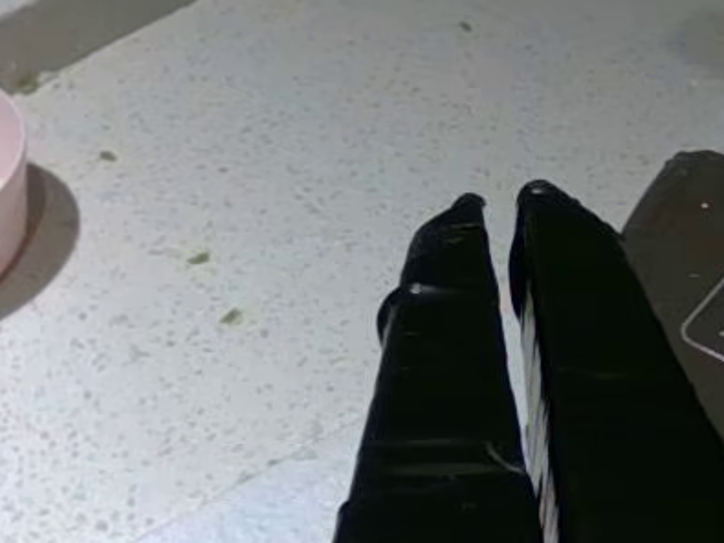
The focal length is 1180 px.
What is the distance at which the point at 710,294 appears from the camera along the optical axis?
0.173 m

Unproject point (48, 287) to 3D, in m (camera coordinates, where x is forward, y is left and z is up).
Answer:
(0.484, 0.126, -0.006)

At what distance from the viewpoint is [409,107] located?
22.19 inches

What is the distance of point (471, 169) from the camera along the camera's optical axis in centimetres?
52.3

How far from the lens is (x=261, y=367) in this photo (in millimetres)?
442

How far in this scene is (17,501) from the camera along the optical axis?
405mm

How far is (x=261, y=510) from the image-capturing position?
388 millimetres

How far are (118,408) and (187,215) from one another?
0.357ft

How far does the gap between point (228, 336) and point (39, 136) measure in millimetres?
169

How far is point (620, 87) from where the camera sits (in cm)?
56.8

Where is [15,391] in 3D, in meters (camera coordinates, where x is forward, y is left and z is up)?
(0.442, 0.127, -0.044)

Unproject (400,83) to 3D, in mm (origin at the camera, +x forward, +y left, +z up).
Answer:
(580, -19, 92)

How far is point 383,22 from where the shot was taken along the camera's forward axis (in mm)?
623

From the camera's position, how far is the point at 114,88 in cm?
58.7
